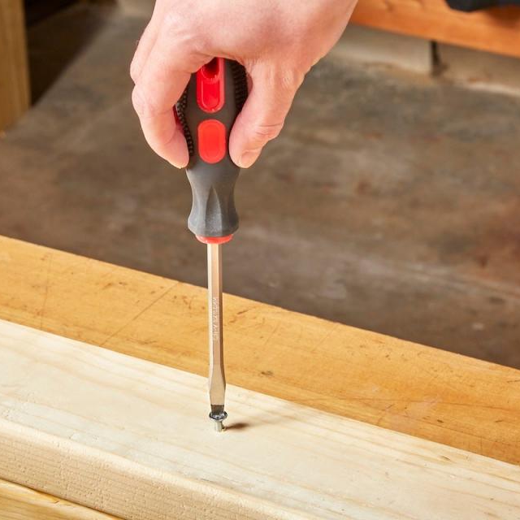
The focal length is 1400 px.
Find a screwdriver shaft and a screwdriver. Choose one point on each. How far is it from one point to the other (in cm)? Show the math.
Screwdriver shaft: at (215, 333), depth ≈ 84.3 cm
Screwdriver: at (214, 191), depth ≈ 78.2 cm
Gap across the image ≈ 8.3 cm
Depth gap = 84.3 − 78.2 = 6.1 cm
Straight-line distance = √(gap across the image² + depth gap²) = √(8.3² + 6.1²) = 10.3 cm
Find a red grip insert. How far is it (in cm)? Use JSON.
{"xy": [210, 86], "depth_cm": 73.9}
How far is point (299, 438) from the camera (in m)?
0.864
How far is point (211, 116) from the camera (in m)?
0.749
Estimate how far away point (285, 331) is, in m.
0.973
